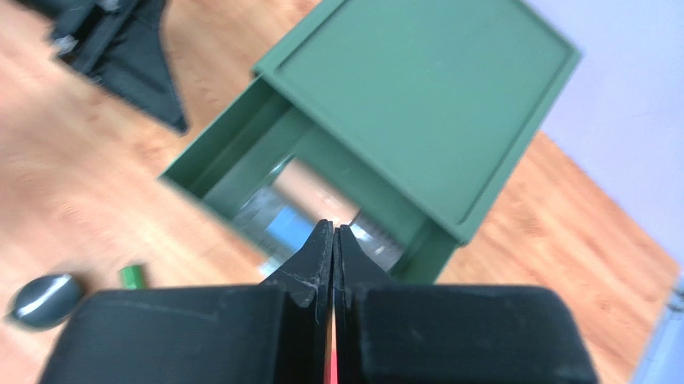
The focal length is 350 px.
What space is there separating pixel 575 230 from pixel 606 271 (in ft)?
0.256

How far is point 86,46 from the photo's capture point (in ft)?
0.789

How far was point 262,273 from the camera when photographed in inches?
16.04

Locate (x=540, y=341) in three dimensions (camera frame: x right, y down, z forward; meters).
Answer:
(0.019, 0.014, 0.031)

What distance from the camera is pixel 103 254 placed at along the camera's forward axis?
14.71 inches

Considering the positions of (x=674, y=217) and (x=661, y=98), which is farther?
(x=674, y=217)

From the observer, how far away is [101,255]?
1.223 ft

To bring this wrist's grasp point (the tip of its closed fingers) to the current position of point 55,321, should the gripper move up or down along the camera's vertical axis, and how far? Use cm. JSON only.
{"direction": "down", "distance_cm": 10.8}

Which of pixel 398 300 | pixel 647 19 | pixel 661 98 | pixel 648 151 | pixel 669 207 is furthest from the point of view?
pixel 669 207

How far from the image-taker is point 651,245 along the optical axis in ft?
1.807

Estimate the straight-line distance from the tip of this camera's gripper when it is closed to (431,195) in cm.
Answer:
11.4

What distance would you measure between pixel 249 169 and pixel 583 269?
0.517m

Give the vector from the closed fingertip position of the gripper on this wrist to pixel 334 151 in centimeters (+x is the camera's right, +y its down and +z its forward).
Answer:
(-0.2, -5.1, 15.2)

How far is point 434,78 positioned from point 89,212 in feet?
1.257

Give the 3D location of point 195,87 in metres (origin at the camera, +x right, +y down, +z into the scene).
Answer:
(-0.179, -0.131, 0.431)

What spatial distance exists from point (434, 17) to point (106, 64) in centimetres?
25.1

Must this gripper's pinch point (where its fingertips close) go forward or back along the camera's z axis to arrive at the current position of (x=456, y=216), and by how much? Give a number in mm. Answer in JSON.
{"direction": "forward", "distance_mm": 92}

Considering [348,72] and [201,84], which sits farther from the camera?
[201,84]

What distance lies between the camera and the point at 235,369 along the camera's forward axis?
0.098ft

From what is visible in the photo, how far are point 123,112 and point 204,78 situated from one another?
0.103 m

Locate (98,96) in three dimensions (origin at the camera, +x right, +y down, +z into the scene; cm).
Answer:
(-28.3, -11.2, 40.3)

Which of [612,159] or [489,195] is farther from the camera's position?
[612,159]

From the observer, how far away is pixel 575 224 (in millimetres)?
525

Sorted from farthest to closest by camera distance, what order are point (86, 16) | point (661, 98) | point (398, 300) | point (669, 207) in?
point (669, 207), point (661, 98), point (86, 16), point (398, 300)

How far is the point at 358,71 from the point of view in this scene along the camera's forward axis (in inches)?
9.63

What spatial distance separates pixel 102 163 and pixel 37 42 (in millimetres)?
163

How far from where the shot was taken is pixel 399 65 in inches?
9.99
